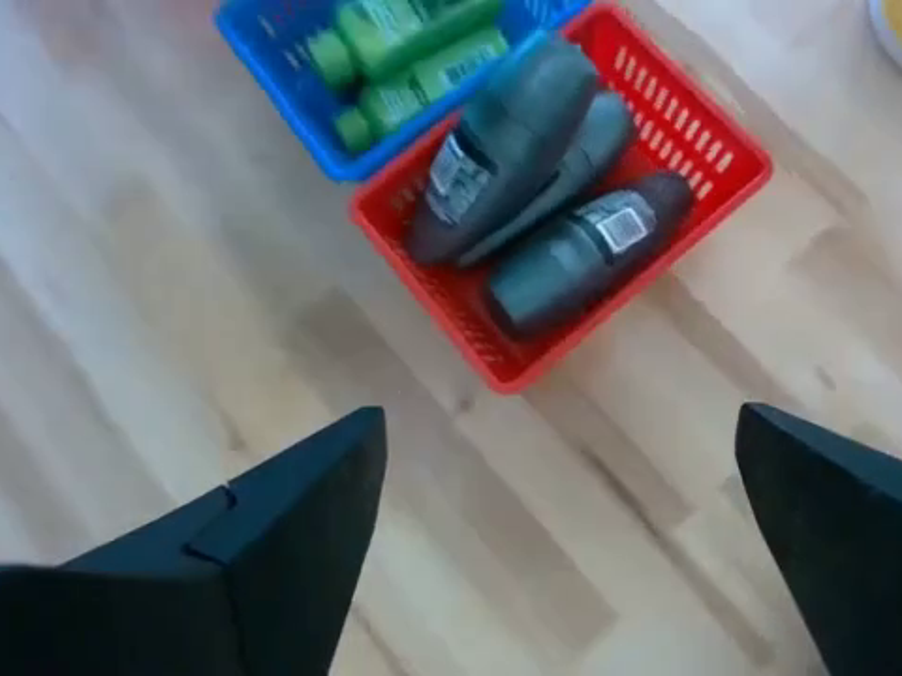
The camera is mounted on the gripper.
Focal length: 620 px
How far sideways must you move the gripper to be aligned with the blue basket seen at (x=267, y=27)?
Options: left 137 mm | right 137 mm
left 137 mm

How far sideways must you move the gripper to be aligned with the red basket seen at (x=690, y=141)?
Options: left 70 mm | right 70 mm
right 70 mm

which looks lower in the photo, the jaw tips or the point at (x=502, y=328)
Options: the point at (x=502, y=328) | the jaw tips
the jaw tips

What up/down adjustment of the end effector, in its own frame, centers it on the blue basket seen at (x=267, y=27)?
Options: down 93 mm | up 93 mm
up 93 mm

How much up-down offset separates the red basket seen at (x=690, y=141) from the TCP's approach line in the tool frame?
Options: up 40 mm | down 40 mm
up 40 mm

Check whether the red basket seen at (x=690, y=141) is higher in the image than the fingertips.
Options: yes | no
yes

